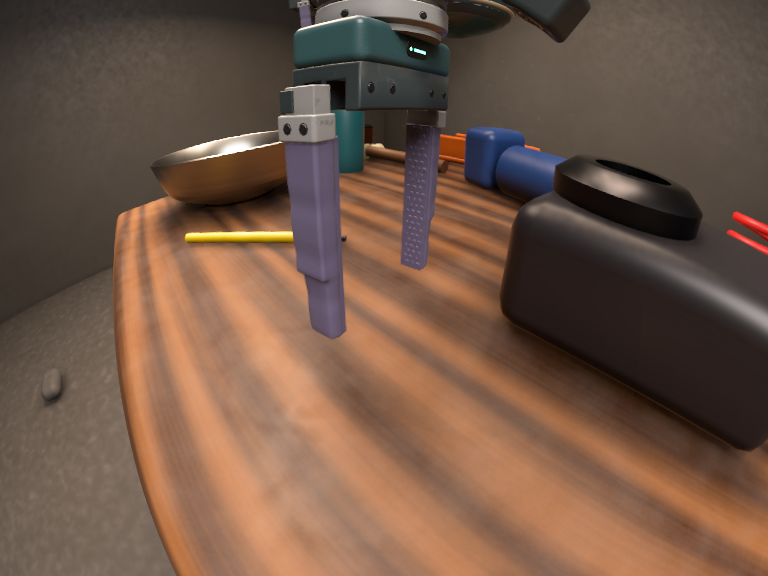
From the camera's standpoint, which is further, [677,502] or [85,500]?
[85,500]

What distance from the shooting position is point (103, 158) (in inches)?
63.03

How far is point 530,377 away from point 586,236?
8.6cm

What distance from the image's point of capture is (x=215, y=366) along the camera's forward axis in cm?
18.4

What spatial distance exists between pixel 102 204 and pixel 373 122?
8.654 feet

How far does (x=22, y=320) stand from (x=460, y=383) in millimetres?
2928

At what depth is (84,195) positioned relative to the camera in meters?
1.594

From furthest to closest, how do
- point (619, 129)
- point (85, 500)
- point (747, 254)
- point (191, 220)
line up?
point (619, 129), point (85, 500), point (191, 220), point (747, 254)

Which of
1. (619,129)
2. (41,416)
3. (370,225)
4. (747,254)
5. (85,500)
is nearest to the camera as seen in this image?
(747,254)

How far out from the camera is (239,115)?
2206 mm

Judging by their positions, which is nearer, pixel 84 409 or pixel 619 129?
pixel 84 409

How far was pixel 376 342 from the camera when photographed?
20.5cm

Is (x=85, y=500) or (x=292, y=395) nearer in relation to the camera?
(x=292, y=395)

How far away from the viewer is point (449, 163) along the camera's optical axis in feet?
2.223

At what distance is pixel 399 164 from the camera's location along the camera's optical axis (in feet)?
2.167

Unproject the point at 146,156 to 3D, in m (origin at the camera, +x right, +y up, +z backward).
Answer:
(-1.741, 0.964, -1.837)

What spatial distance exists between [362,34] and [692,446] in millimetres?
261

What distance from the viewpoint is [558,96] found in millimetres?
1838

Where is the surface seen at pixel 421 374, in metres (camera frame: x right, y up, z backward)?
(0.021, -0.049, -0.182)

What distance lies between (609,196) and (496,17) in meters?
0.569

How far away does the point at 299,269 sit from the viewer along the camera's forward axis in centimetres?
15.0

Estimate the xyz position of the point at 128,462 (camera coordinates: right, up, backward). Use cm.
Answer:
(-85.6, -58.5, -75.6)

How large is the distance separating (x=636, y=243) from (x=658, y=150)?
7.502 ft
